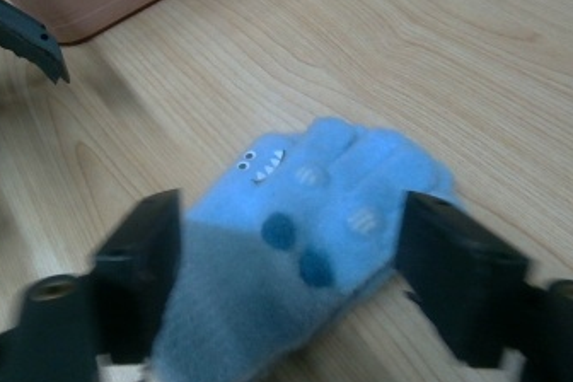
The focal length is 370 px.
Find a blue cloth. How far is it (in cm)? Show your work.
Position in the image: (292, 222)
Edges: (213, 187), (341, 314)
Size in the image = √((341 - 213)² + (314 - 187)²) = 180 px
Actual size ≈ 7.3 cm
Distance = focal length · actual size / size in the image = 370 · 7.3 / 180 = 15.0 cm
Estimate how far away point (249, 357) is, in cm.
11.5
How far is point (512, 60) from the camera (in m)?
0.189
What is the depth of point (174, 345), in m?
0.114
